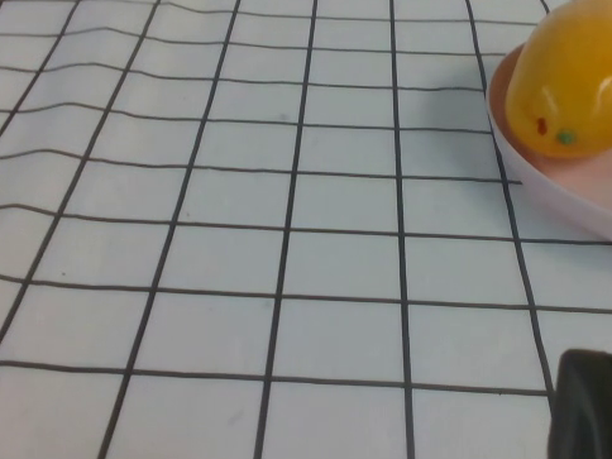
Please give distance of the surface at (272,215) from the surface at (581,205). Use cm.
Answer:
12.3
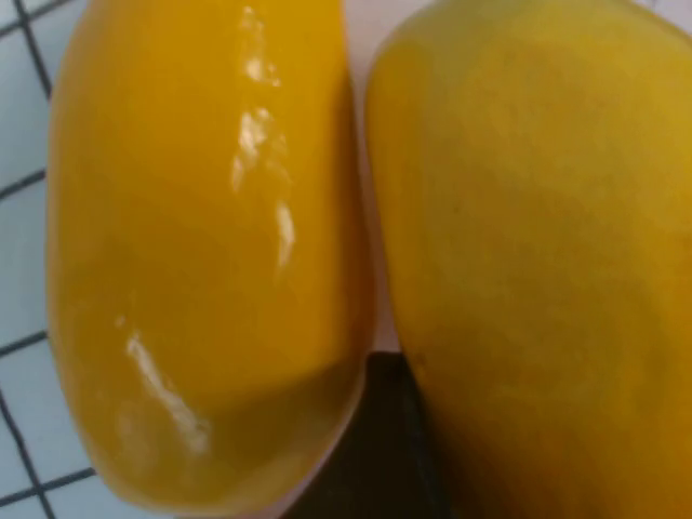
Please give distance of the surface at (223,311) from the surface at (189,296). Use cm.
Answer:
0.6
